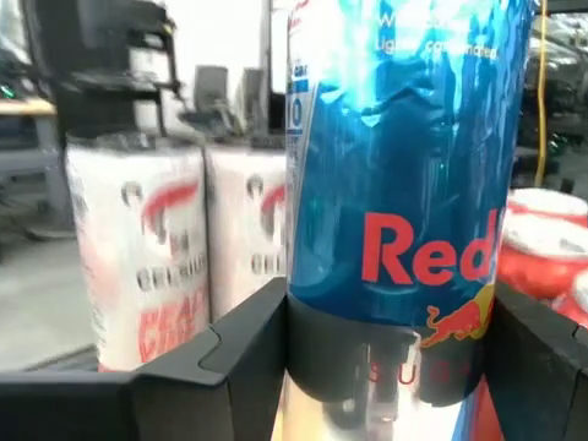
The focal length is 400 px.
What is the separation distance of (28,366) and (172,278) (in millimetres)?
1590

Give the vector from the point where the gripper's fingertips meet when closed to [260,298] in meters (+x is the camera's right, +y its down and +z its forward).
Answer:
(-0.029, -0.002, -0.017)

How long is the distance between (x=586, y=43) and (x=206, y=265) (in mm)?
3957

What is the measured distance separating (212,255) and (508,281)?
147 mm

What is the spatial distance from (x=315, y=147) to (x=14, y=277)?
236.8cm

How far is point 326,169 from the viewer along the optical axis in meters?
0.075

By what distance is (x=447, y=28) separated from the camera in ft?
0.209

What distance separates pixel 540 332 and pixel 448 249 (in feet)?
0.073

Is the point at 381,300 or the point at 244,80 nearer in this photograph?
the point at 381,300

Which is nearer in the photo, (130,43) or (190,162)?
(190,162)

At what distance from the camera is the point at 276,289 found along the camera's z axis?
96 mm

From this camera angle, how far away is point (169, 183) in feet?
0.579

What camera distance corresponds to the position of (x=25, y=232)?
2.361m

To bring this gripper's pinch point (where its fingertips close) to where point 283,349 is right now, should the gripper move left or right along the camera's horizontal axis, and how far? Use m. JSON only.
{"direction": "left", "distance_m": 0.024}

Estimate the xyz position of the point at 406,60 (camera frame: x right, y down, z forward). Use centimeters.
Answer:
(1.9, -2.7, 6.5)

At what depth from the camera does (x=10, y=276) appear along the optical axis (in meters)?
2.027

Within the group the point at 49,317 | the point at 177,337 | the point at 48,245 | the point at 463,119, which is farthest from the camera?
the point at 48,245

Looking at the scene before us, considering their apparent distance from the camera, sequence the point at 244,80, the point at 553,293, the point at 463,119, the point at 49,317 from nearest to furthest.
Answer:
the point at 463,119, the point at 553,293, the point at 49,317, the point at 244,80

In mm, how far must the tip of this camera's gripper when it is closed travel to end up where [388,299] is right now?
34

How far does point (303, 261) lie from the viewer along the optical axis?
0.083 metres

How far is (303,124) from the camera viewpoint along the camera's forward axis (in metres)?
0.078

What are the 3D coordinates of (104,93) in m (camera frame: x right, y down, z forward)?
(-1.182, -0.798, 2.625)

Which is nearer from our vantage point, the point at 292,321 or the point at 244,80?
the point at 292,321

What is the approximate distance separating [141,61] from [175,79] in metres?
0.227

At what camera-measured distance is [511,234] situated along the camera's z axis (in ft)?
0.606

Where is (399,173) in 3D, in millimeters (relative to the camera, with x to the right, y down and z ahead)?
(19, -8, 69)

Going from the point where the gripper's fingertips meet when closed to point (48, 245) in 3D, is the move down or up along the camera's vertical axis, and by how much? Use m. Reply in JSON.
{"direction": "down", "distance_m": 0.121}
